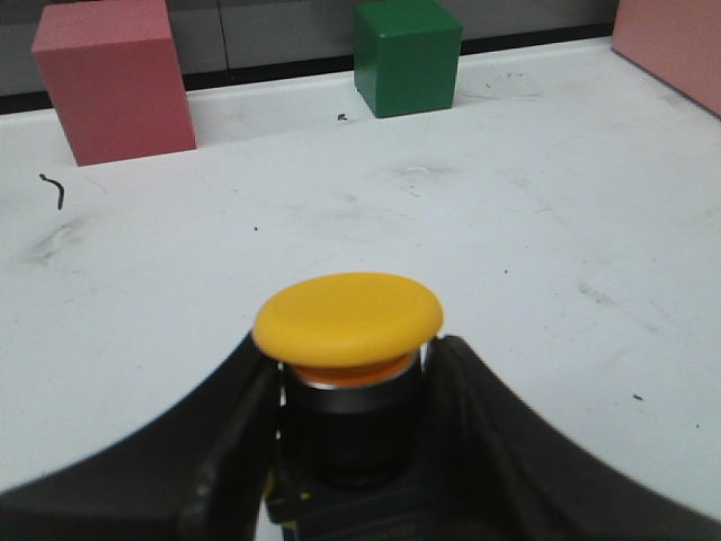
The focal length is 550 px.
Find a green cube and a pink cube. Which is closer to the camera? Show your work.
Green cube: pixel (407, 38), depth ≈ 29.5 cm
Pink cube: pixel (106, 56), depth ≈ 25.2 cm
Comparison: 25.2 < 29.5
Closer to the camera: pink cube
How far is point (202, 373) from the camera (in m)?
0.19
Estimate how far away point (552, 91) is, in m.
0.35
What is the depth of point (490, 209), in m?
0.26
